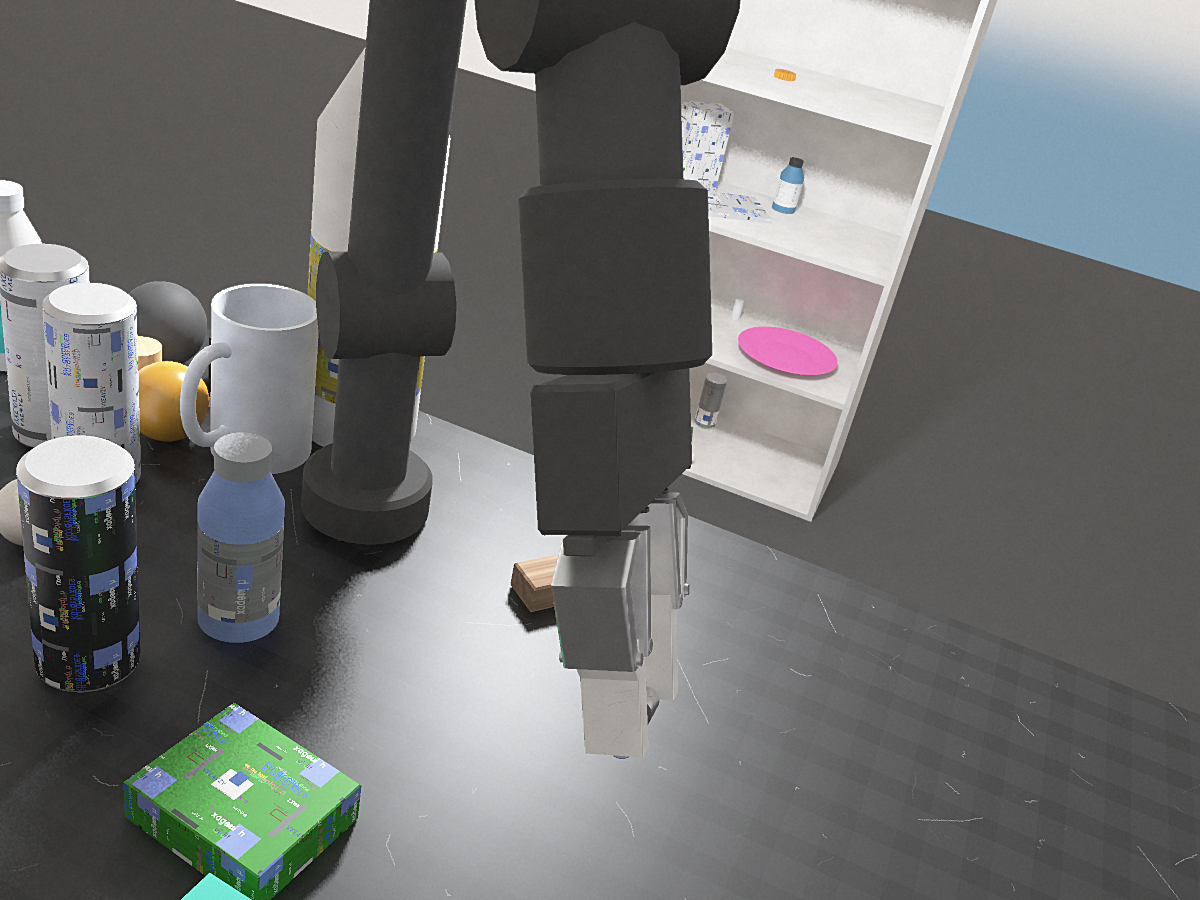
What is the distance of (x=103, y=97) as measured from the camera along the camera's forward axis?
4104 mm

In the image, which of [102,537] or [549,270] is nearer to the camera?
[549,270]

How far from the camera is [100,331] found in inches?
27.28

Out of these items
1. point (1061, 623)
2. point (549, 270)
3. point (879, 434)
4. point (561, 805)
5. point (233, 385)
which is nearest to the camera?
point (549, 270)

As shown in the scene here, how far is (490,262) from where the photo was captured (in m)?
3.486

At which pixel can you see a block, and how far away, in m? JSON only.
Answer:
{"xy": [535, 582], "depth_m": 0.734}

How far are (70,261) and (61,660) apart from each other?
0.279 meters

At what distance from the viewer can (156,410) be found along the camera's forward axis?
31.15 inches

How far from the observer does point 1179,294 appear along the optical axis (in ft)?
14.598

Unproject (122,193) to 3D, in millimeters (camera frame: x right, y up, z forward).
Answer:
(-1416, 761, 3419)

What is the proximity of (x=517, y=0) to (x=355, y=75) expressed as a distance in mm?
400

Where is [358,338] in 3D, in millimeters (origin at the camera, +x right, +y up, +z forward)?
(-144, 67, 688)

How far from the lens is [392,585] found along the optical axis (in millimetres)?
737

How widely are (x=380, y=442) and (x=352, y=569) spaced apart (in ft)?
0.275

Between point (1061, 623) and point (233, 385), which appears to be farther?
point (1061, 623)

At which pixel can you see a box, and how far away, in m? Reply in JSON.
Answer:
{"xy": [242, 803], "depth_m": 0.543}

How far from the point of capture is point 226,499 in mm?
623

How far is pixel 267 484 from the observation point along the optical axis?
2.077 ft

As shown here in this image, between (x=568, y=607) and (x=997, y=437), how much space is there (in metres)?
2.940
